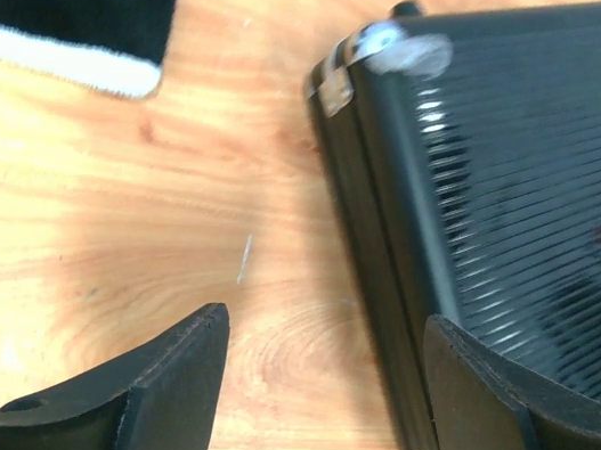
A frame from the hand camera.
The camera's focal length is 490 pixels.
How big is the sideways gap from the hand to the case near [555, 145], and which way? That's 9.8cm right.
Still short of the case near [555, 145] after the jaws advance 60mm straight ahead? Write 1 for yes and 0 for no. 1
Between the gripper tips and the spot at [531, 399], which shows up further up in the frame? In the frame, the gripper tips appear further up.
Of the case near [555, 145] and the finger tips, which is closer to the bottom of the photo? The finger tips are closer to the bottom edge than the case near [555, 145].
